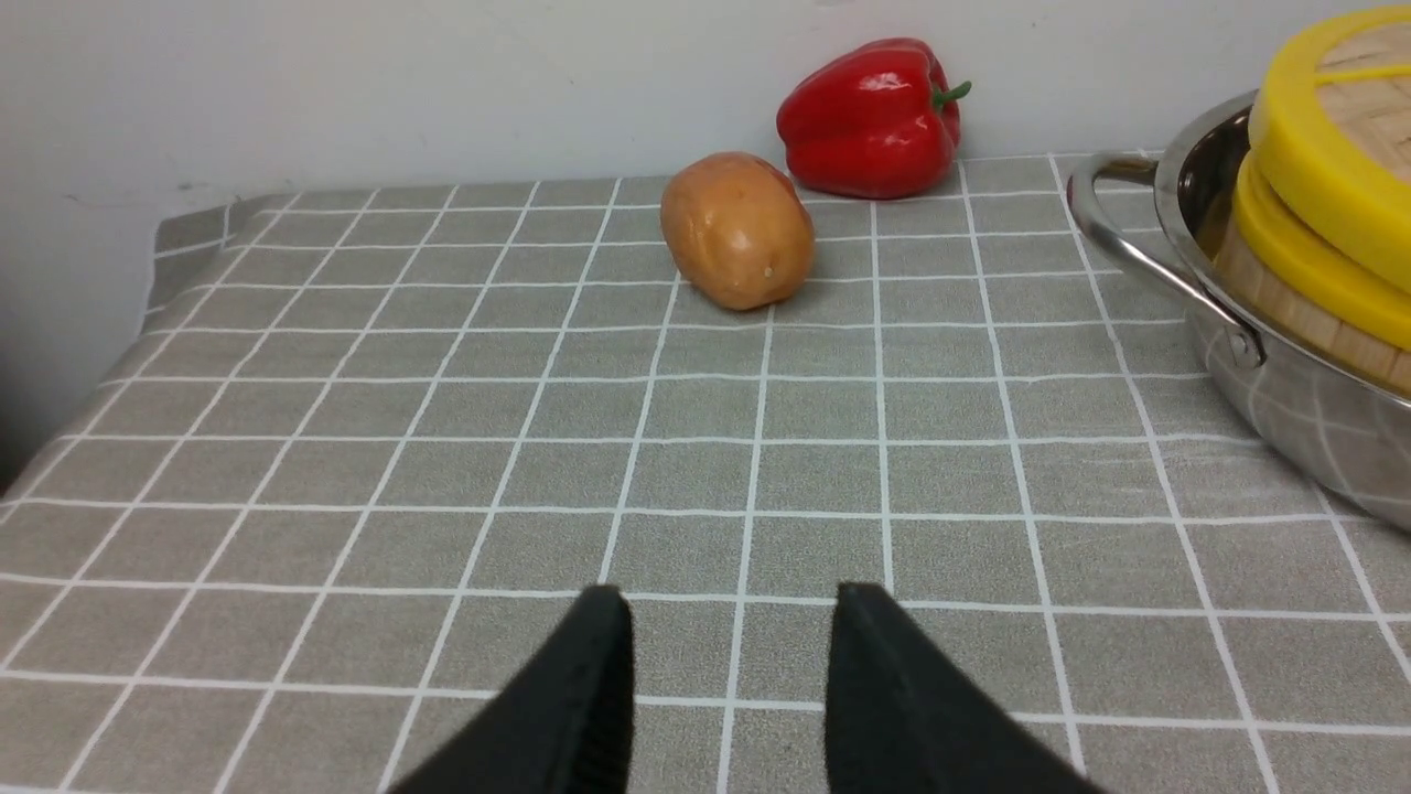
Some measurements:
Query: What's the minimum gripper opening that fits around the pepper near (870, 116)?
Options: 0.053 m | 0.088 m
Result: 0.088 m
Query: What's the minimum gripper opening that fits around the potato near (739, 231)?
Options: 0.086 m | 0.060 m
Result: 0.060 m
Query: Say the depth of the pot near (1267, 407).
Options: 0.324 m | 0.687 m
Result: 0.324 m
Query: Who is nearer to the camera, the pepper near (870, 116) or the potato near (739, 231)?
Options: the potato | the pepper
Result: the potato
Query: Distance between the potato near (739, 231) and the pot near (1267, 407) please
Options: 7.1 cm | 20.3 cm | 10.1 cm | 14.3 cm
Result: 20.3 cm
